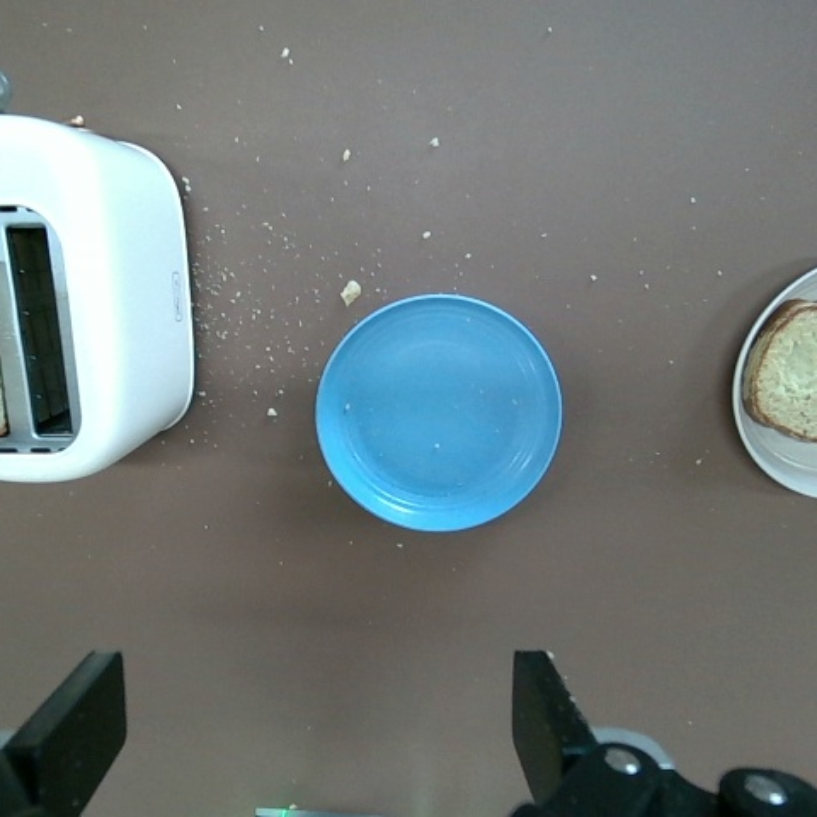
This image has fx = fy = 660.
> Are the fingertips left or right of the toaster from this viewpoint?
right
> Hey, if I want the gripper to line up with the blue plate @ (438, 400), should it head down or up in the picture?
up
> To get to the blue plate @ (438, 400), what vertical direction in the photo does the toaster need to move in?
down
